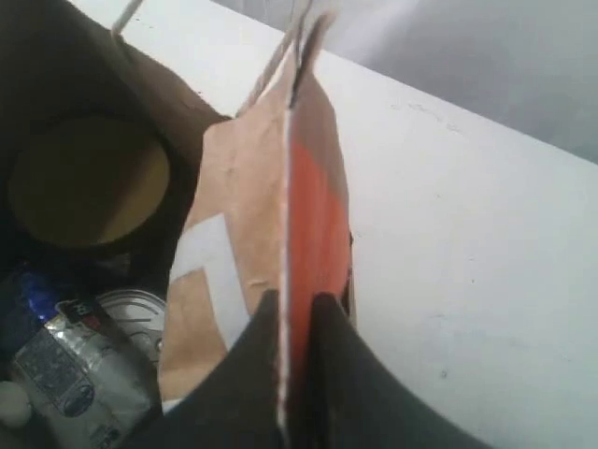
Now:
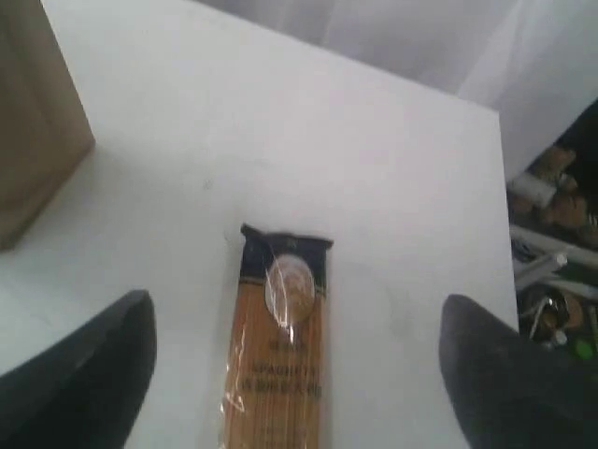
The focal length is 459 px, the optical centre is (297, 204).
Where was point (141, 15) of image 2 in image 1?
[355, 114]
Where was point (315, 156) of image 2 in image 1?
[572, 326]
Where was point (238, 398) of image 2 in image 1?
out of view
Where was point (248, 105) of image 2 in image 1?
[482, 242]
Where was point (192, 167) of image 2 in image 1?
[421, 340]
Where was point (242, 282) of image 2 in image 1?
out of view
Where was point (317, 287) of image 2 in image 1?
out of view
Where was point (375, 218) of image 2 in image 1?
out of view
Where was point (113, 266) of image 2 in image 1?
out of view
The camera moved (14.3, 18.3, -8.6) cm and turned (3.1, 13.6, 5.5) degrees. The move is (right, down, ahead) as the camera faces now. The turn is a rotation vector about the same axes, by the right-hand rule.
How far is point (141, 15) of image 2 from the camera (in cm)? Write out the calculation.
Same point in image 1: (355, 114)
Lens distortion: small
Without the rotation = (355, 114) rotated by (-3.1, -13.6, -5.5) degrees = (238, 140)
Parallax in y = 140 - 15 = 125 px
Pixels from centre = 140 - 204 = -64 px
Depth = (focal length · move down - pixels from centre · move ahead) / parallax = (459 · 18.3 - (-64) · (-8.6)) / 125 = (8399.7 - 550.4) / 125 = 7849.3 / 125 = 62.8 cm
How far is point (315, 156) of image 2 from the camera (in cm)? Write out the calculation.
Same point in image 1: (572, 326)
Lens distortion: small
Without the rotation = (572, 326) rotated by (-3.1, -13.6, -5.5) degrees = (453, 319)
Parallax in y = 319 - 156 = 163 px
Pixels from centre = 319 - 204 = 115 px
Depth = (focal length · move down - pixels from centre · move ahead) / parallax = (459 · 18.3 - 115 · (-8.6)) / 163 = (8399.7 - (-989)) / 163 = 9388.7 / 163 = 57.6 cm
